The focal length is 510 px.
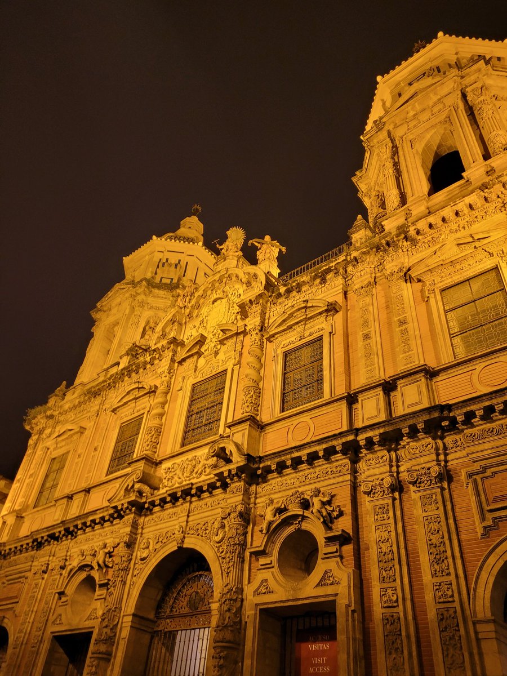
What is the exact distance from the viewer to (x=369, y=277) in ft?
46.8

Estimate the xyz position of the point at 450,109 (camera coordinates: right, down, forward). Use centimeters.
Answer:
(669, -776, 1720)

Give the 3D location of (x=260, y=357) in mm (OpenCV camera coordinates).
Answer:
(214, 607, 15430)

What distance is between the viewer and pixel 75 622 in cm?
1487

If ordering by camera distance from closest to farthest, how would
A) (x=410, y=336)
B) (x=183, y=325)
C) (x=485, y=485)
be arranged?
(x=485, y=485), (x=410, y=336), (x=183, y=325)

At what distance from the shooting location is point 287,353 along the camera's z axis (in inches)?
595

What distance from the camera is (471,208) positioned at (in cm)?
1324

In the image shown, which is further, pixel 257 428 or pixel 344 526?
pixel 257 428

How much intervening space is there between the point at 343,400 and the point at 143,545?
23.6 ft

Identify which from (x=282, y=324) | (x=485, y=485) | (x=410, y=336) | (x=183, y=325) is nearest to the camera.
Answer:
(x=485, y=485)

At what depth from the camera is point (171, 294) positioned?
28.8m

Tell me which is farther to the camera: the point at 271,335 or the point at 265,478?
the point at 271,335

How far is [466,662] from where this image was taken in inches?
298

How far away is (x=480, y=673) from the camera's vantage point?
744cm

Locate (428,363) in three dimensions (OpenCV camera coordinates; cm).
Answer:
(396, 58, 1151)

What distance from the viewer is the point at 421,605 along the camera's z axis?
8609 millimetres

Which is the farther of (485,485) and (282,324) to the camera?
(282,324)

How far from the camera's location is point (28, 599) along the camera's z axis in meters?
17.0

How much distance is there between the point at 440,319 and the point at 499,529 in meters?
5.10

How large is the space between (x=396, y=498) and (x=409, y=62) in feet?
59.3

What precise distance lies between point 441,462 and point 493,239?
19.0 feet

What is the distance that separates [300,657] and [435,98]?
57.4 feet

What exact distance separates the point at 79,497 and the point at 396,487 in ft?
41.2
